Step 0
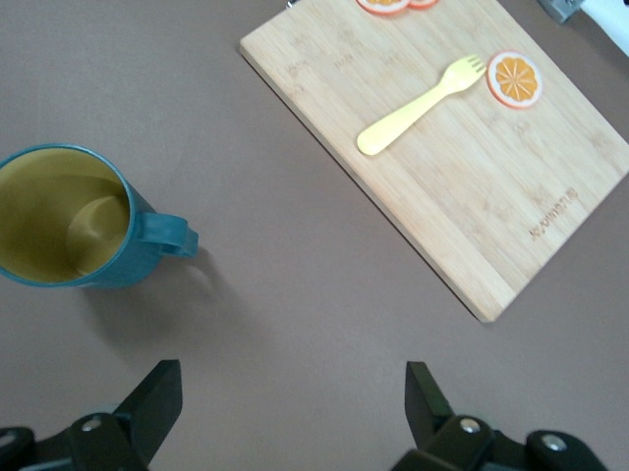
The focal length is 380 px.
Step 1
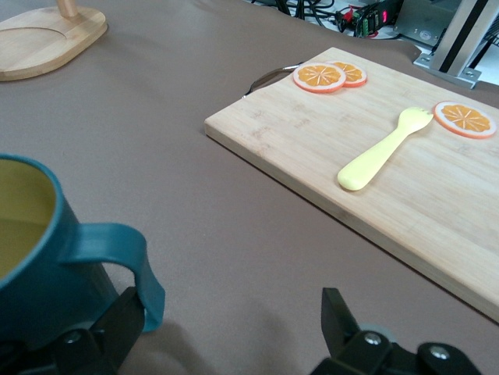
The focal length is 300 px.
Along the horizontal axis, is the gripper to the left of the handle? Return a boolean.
True
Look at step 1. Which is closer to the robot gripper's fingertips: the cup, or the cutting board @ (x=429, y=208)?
The cup
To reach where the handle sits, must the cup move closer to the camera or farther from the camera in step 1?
Farther
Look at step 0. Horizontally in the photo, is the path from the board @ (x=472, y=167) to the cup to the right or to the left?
Left
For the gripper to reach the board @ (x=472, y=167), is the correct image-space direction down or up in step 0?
Up
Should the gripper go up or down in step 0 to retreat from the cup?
Down
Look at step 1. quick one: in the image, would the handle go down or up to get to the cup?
Down
